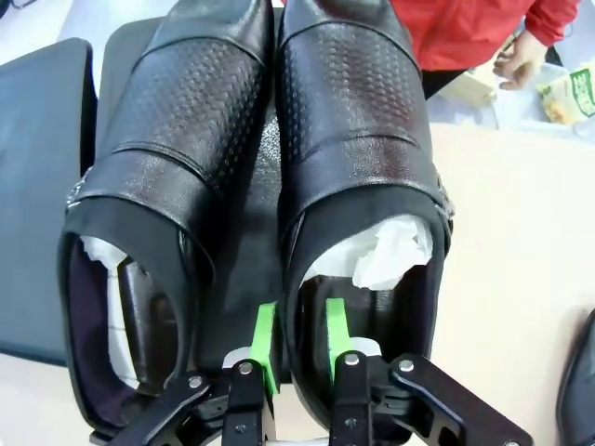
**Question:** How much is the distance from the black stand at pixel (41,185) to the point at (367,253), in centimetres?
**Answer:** 22.7 cm.

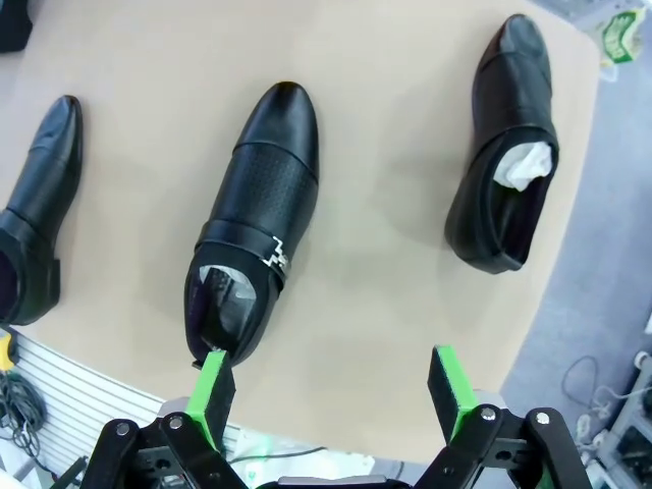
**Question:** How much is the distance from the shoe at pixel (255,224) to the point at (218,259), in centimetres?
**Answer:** 4.1 cm.

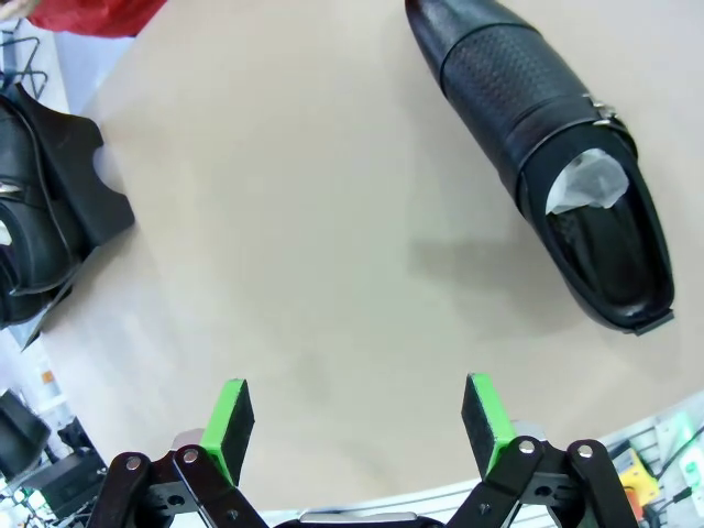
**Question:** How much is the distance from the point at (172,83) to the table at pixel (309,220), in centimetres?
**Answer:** 22.1 cm.

